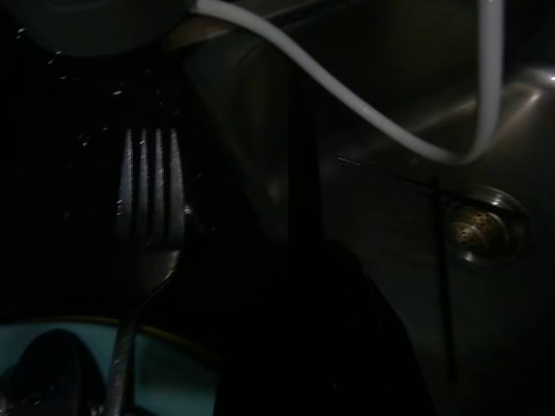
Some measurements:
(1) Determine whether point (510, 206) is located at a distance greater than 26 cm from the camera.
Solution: Yes
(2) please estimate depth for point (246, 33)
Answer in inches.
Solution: 9.7 in
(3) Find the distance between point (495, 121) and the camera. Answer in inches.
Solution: 8.2 in
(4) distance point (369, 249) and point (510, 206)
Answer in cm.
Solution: 18.0 cm
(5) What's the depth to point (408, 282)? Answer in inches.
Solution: 15.2 in
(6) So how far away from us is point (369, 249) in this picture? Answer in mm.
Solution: 399 mm
